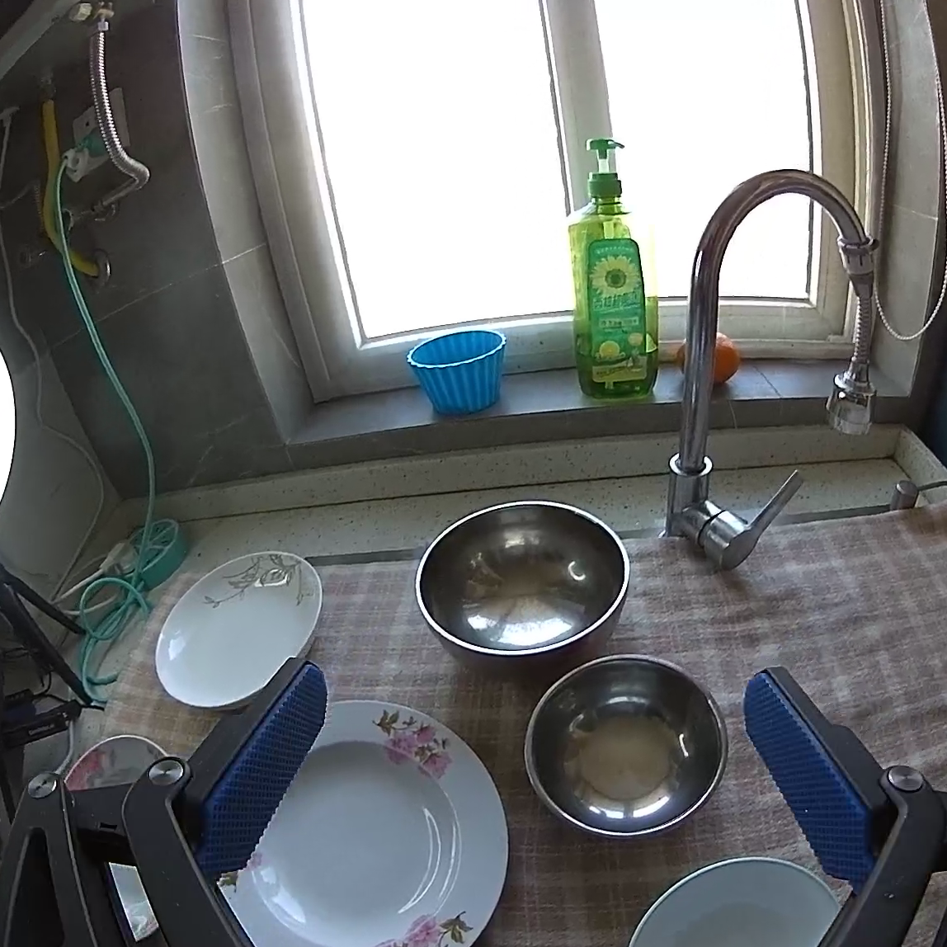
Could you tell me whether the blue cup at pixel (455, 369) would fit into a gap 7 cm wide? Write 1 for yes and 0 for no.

0

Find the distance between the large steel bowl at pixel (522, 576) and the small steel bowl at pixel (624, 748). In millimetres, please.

150 mm

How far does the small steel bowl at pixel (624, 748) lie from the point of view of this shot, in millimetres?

288 mm

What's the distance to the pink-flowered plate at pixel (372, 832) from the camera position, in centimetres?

27 cm

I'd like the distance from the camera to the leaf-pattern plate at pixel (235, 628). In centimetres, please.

42 cm

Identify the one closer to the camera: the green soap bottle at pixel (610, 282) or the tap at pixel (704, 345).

the tap

